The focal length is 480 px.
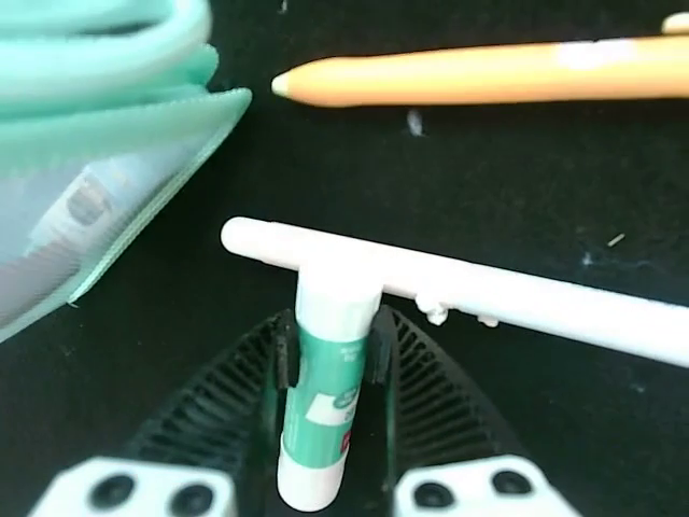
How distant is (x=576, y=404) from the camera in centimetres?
15.3

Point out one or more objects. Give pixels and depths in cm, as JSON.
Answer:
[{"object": "green-and-white glue stick", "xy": [321, 432], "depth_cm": 14.4}, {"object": "orange pen", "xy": [484, 73], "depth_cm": 13.6}, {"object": "slim white pen", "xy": [484, 296], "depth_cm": 14.0}]

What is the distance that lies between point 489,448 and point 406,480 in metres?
0.02

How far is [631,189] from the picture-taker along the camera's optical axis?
5.44 inches

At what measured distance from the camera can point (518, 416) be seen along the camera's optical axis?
160mm

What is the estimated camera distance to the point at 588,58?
0.414 feet

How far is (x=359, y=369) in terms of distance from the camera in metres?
0.14

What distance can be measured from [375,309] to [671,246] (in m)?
0.09

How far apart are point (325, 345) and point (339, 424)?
1.12 inches

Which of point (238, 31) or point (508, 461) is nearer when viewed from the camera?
point (508, 461)

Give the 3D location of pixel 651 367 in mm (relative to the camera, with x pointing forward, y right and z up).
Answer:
(143, 87, -32)

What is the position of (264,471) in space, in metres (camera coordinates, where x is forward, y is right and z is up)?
(0.096, -0.018, -0.042)

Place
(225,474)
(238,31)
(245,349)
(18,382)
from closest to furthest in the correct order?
(225,474) → (245,349) → (238,31) → (18,382)

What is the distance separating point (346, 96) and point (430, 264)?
0.06 m

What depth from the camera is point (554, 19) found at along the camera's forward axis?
0.14 m

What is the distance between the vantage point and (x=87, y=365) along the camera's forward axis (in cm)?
22.9

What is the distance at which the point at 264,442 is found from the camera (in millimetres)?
98

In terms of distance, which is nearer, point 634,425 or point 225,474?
point 225,474
